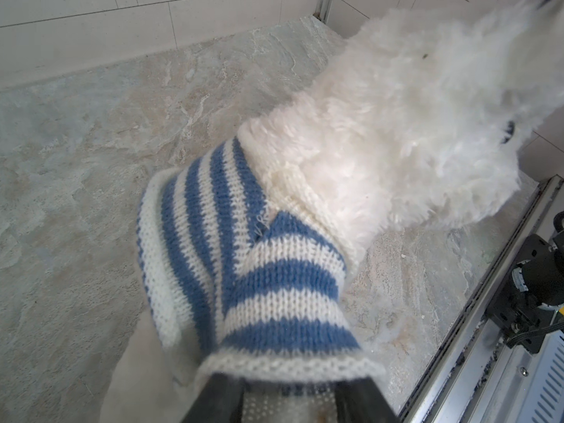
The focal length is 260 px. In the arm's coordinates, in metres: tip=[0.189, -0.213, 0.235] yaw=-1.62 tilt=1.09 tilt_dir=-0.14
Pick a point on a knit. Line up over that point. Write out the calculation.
Knit: pixel (245, 273)
Spot straight below the gripper: (285, 356)
Gap right in the image ~ -0.017 m
Gap up in the image ~ 0.019 m
Image right, in the arm's axes = (cos(yaw), sin(yaw)) = (cos(-1.62), sin(-1.62)) = (-0.049, -0.999)
Image up, in the arm's axes = (-sin(yaw), cos(yaw)) = (0.999, -0.049)
Move = gap right * image right + gap up * image up = -0.017 * (-0.049, -0.999) + 0.019 * (0.999, -0.049) = (0.020, 0.016) m
New position = tip + move = (0.189, -0.213) + (0.020, 0.016) = (0.209, -0.197) m
Length of the move = sqrt(0.020**2 + 0.016**2) = 0.026 m
Lined up to begin with (within 0.02 m)? 0.026 >= 0.02, so no
